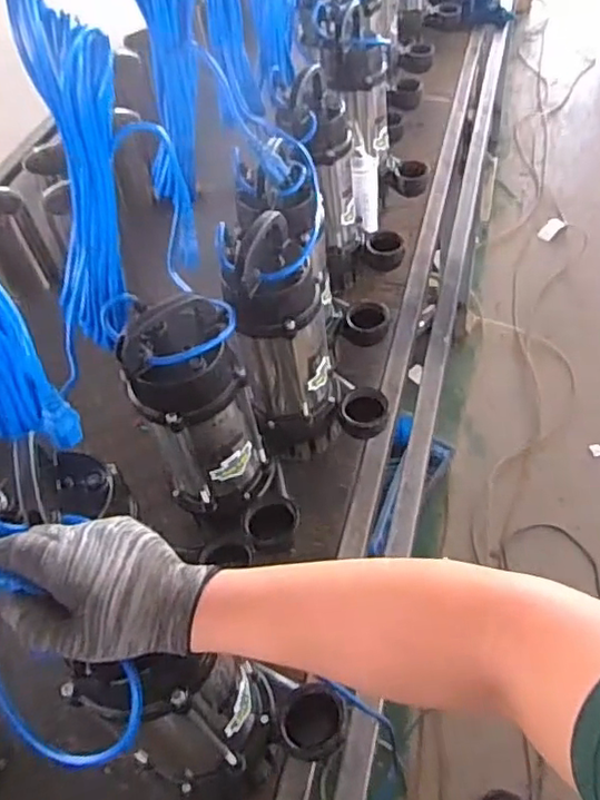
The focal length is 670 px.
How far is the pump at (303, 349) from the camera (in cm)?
92.7
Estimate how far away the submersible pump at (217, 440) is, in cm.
83.6
